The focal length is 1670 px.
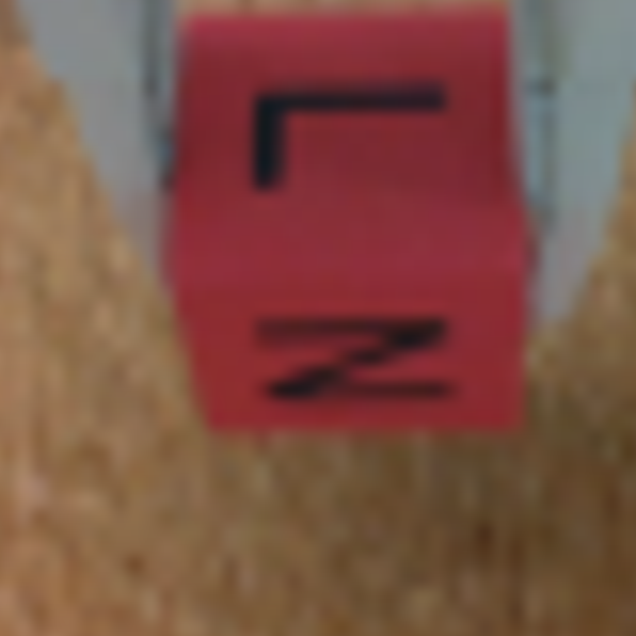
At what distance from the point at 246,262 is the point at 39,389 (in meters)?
0.088

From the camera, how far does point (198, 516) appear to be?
24.2 centimetres

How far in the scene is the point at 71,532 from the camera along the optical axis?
243 millimetres

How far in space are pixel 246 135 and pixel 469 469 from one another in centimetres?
7.8

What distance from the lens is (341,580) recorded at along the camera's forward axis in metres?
0.234

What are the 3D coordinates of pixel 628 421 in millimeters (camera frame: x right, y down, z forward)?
(45, 15, 242)

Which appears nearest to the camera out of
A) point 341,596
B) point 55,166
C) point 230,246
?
point 230,246

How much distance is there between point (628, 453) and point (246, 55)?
0.090 meters

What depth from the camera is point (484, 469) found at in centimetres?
24.0

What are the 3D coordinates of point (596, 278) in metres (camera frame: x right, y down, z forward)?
(0.043, -0.006, 0.255)

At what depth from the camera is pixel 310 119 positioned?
18.2 cm

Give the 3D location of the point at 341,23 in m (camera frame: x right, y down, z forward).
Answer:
(0.003, -0.033, 0.186)

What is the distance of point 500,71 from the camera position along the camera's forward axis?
7.21 inches

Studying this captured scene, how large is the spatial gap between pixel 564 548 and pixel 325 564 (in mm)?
33

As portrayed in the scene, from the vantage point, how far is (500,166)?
0.588 feet

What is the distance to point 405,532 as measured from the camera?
237 millimetres

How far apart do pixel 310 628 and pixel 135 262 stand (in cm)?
6.8

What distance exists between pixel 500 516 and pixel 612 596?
19 millimetres

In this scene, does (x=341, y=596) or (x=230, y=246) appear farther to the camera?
(x=341, y=596)

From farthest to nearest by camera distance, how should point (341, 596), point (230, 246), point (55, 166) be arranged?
1. point (55, 166)
2. point (341, 596)
3. point (230, 246)

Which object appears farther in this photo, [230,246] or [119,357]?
[119,357]

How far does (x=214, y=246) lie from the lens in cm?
17.8

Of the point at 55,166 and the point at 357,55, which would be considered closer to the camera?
the point at 357,55
